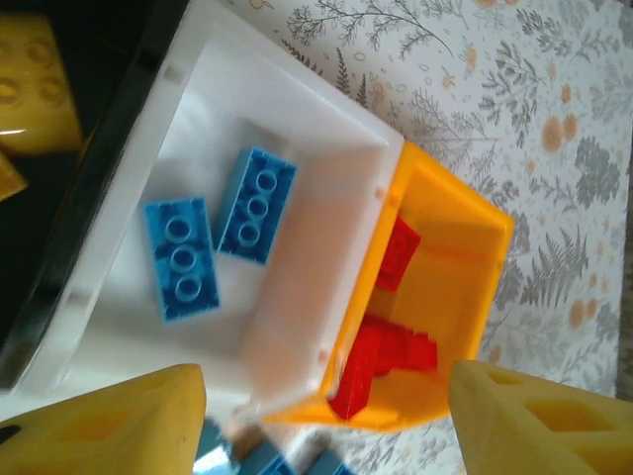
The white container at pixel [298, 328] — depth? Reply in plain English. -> Seen from the camera, the white container at pixel [298, 328] lies at a depth of 0.201 meters.
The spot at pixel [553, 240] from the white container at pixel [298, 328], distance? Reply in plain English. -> Straight-line distance, the spot at pixel [553, 240] to the white container at pixel [298, 328]: 0.385 meters.
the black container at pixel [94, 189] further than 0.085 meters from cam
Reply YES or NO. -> YES
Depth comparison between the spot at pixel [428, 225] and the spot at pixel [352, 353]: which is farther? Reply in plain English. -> Between the spot at pixel [428, 225] and the spot at pixel [352, 353], the more distant from the lens is the spot at pixel [428, 225].
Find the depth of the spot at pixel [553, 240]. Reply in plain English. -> The distance from the camera to the spot at pixel [553, 240] is 0.453 meters.
